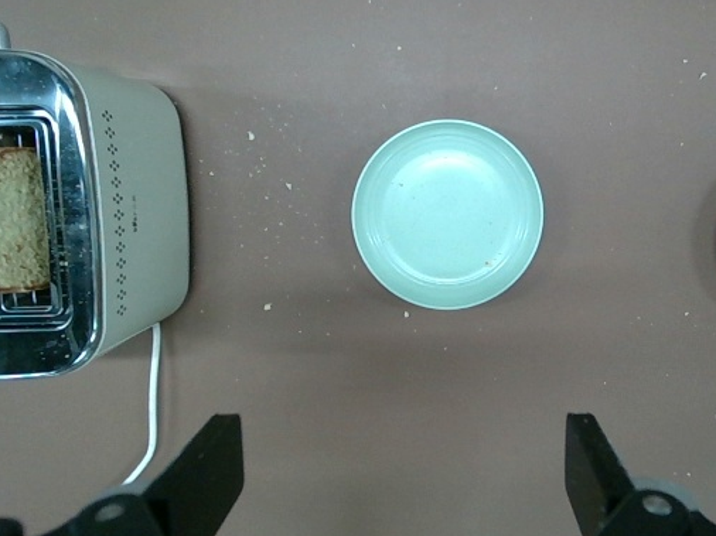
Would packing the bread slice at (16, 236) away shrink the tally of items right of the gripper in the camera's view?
no
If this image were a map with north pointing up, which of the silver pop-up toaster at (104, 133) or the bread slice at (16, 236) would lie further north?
the silver pop-up toaster
